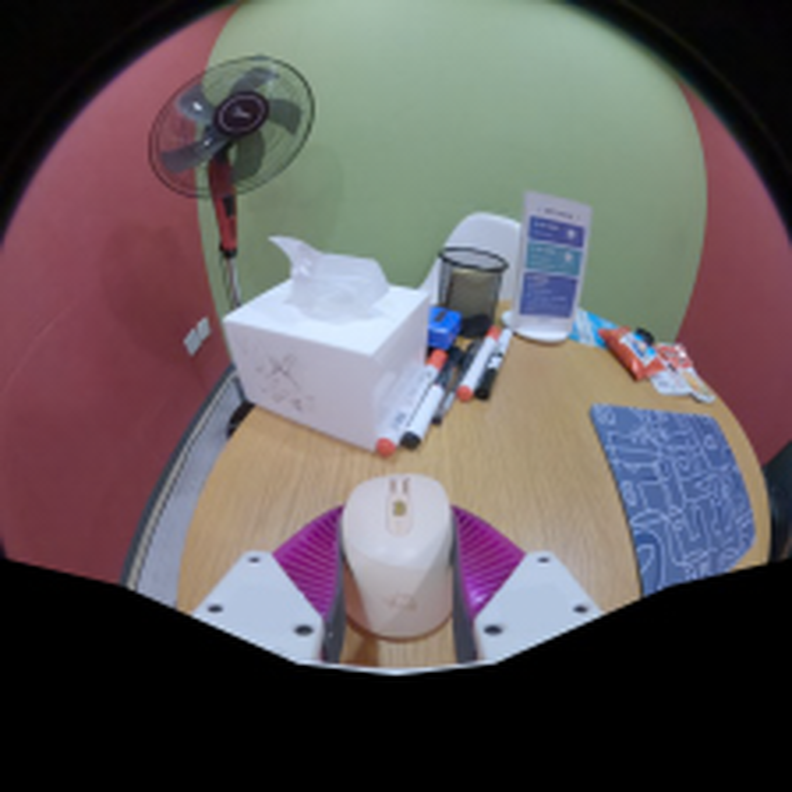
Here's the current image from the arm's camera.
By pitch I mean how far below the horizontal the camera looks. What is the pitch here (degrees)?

41

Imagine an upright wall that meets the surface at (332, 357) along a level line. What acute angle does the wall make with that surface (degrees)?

2

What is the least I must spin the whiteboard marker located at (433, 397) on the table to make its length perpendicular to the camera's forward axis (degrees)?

65

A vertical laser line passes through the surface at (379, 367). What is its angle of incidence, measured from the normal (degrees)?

89

